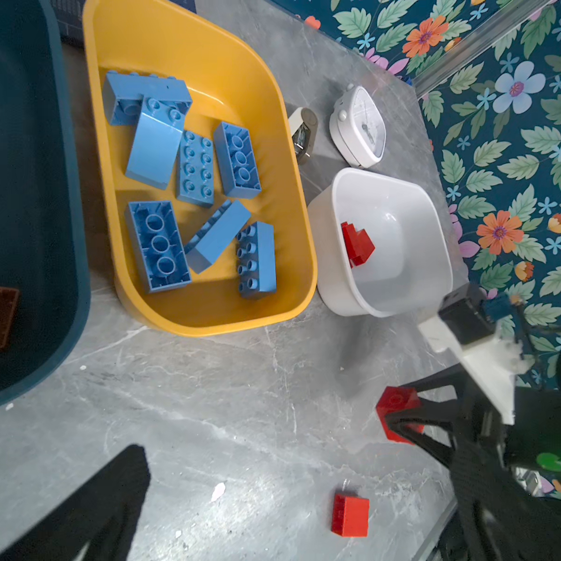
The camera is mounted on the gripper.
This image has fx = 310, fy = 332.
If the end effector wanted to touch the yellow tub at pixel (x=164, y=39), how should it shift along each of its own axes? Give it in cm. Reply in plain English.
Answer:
The hand-frame displacement from the fingertips to the yellow tub at pixel (x=164, y=39) is 12.2cm to the left, 14.0cm up and 25.9cm forward.
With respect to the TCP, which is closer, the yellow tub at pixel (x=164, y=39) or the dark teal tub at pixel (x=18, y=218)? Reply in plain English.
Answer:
Between the yellow tub at pixel (x=164, y=39) and the dark teal tub at pixel (x=18, y=218), the closer to the fingers is the dark teal tub.
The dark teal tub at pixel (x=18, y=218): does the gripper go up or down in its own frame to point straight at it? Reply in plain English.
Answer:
For pointing at the dark teal tub at pixel (x=18, y=218), the required vertical shift in the gripper's frame is up.
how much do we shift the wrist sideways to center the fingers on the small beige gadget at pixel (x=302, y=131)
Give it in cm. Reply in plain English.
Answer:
Measured sideways from the fingers, the position of the small beige gadget at pixel (x=302, y=131) is 0.9cm to the left.
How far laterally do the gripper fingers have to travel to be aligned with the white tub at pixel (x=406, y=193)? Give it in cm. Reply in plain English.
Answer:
The left/right gap between the gripper fingers and the white tub at pixel (x=406, y=193) measures 14.4cm to the right.
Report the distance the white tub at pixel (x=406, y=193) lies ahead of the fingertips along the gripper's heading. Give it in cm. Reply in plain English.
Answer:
The fingertips would come level with the white tub at pixel (x=406, y=193) after a forward move of 40.9cm.
